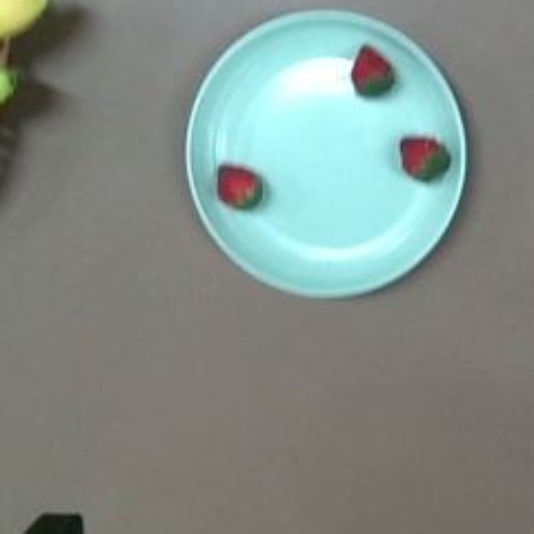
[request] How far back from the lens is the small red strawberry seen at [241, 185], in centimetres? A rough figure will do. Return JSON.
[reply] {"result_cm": 61}
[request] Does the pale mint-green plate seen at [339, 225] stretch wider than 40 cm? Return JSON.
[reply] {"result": false}
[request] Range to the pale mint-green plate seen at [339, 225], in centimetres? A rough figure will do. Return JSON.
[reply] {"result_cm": 63}
